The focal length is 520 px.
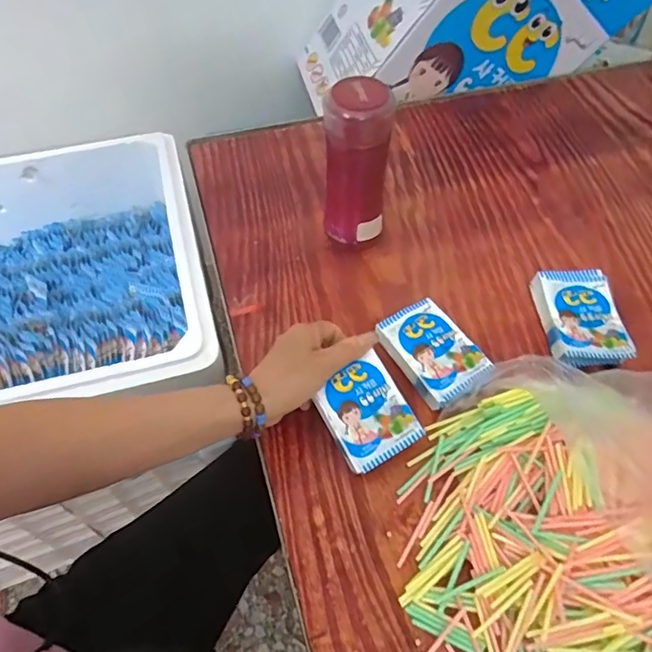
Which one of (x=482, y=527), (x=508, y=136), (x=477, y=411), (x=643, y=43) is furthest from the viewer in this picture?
(x=643, y=43)

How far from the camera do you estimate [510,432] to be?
0.468 m

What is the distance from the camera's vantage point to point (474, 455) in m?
0.466

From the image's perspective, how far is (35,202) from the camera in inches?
29.77

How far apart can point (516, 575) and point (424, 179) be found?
0.490m

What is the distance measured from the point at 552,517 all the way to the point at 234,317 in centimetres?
36.5

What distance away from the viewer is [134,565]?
0.572 meters

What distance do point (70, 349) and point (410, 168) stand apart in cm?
51.4

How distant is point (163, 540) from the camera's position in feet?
1.934

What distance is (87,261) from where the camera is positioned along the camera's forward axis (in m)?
0.755

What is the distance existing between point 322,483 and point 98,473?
18.8 cm

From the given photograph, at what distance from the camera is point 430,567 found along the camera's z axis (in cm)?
41.6

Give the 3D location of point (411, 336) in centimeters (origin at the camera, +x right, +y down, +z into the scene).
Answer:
(8.6, 1.0, 52.1)

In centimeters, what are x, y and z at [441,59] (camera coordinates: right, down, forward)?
(17.1, -39.7, 76.9)

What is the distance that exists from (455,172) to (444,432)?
0.383 m

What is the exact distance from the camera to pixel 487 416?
1.577ft

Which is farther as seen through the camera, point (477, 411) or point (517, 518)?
point (477, 411)

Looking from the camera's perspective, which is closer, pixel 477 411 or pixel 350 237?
pixel 477 411

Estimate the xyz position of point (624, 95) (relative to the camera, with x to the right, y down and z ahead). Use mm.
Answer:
(468, -361, 809)

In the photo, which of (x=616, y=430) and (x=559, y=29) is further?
(x=559, y=29)

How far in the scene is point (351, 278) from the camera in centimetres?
59.9

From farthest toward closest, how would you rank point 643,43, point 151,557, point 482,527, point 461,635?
point 643,43, point 151,557, point 482,527, point 461,635

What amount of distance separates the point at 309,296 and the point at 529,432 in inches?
10.56
